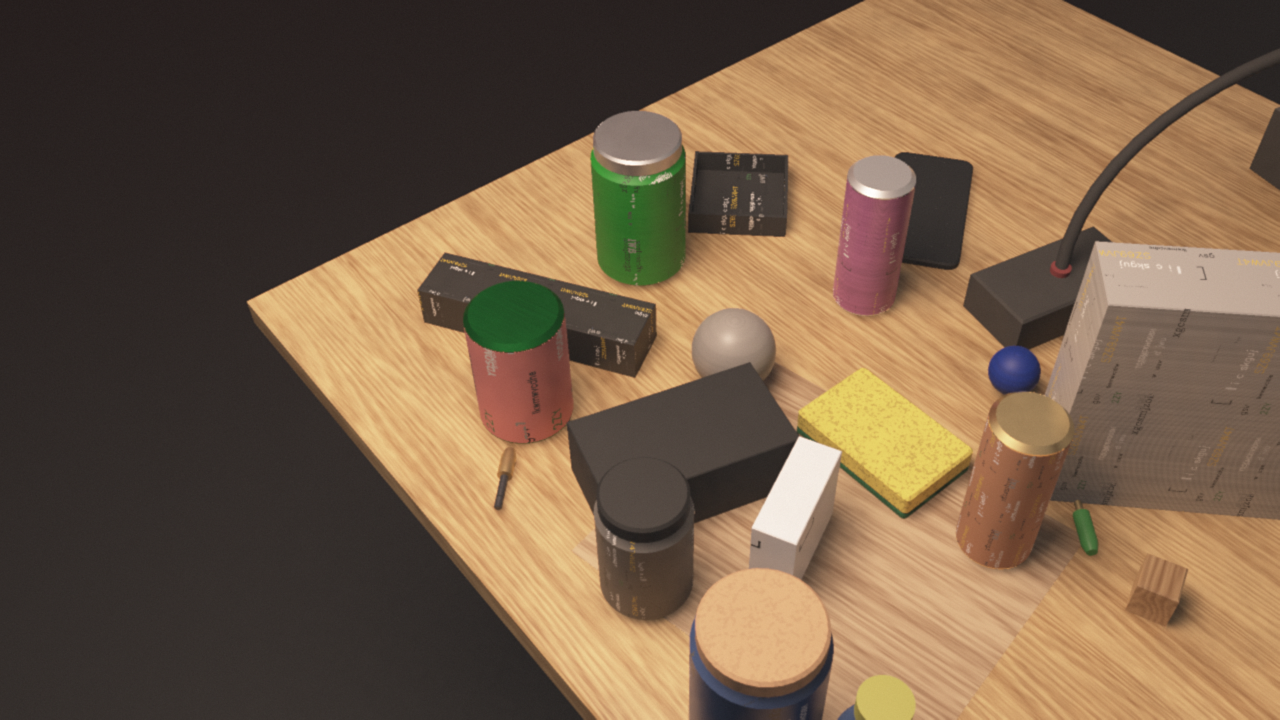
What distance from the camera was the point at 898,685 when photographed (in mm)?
622

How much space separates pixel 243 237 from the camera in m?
2.40

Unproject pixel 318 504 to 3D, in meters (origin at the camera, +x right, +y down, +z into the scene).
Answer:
(-0.520, 0.234, 1.940)

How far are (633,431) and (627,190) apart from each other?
0.21 m

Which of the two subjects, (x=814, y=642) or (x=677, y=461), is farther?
(x=677, y=461)

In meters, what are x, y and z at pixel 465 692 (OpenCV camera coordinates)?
(-0.248, 0.472, 1.705)

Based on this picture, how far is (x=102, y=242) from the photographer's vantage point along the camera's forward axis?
240.3 centimetres

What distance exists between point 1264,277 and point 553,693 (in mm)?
1201

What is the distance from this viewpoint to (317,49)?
287.3 centimetres

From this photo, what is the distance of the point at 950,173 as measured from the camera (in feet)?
3.71

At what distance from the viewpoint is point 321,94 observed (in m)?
2.74

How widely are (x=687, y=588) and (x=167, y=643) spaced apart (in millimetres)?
1233

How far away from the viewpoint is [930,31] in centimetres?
131.7

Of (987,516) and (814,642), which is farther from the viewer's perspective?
(987,516)

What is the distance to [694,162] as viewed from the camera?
112.9 centimetres

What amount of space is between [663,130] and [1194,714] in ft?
1.88

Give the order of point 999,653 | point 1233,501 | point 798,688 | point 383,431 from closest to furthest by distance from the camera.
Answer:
point 798,688 < point 999,653 < point 1233,501 < point 383,431
